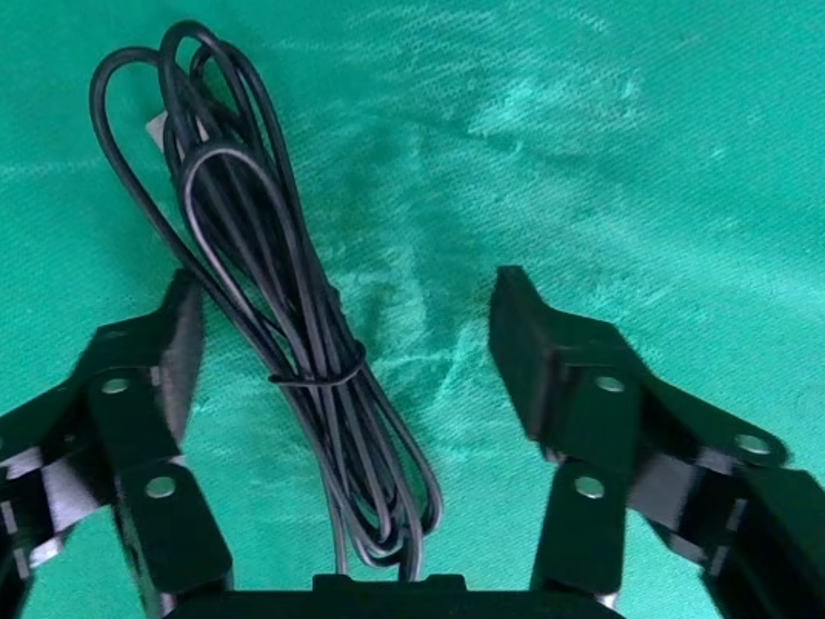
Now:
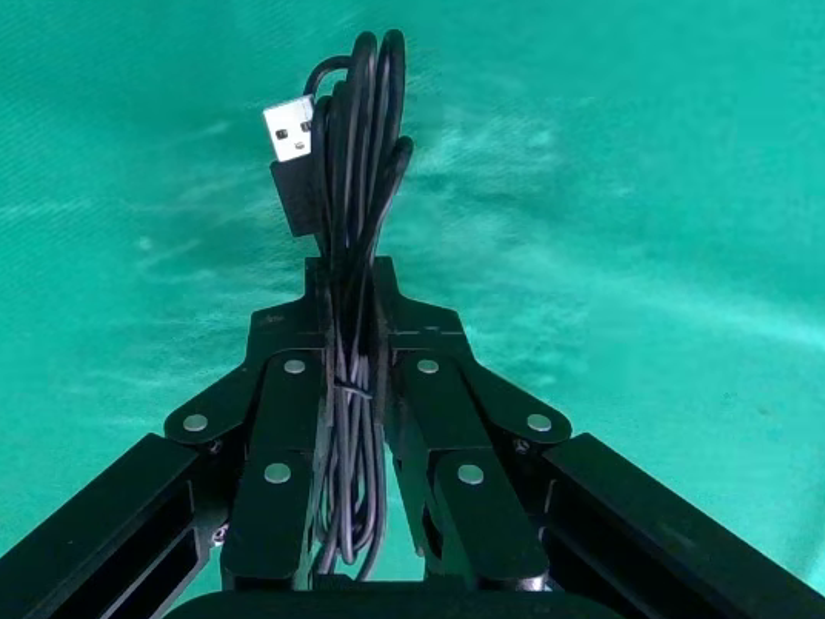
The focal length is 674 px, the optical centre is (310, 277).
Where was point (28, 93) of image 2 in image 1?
[23, 29]
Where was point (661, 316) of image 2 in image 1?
[750, 297]
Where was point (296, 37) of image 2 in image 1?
out of view
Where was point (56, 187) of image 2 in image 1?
[58, 142]
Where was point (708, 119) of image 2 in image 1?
out of view
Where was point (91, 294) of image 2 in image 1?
[100, 268]
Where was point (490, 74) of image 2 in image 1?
[571, 11]
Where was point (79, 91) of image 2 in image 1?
[83, 27]
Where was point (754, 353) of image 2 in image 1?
out of view
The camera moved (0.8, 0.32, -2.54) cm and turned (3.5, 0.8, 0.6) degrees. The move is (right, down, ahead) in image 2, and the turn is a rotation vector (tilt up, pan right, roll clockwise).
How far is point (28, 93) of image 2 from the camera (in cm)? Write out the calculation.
In image 1: (23, 29)
Lens distortion: small
With the camera's turn undone = (23, 29) rotated by (-3.5, -0.8, -0.6) degrees = (15, 76)
Disparity in y = 76 - 93 = -17 px
Pixels from centre = 76 - 277 = -201 px
Depth = (focal length * move down - pixels from centre * move ahead) / disparity = (674 * 0.32 - (-201) * (-2.54)) / (-17) = (215.68 - 510.54) / (-17) = -294.86 / (-17) = 17.3 cm
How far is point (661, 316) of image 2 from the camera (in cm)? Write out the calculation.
In image 1: (750, 297)
Lens distortion: small
With the camera's turn undone = (750, 297) rotated by (-3.5, -0.8, -0.6) degrees = (739, 333)
Disparity in x = 739 - 661 = 78 px
Pixels from centre = 739 - 310 = 429 px
Depth = (focal length * move right - pixels from centre * move ahead) / disparity = (674 * 0.8 - 429 * (-2.54)) / 78 = (539.2 - (-1089.66)) / 78 = 1628.86 / 78 = 20.9 cm
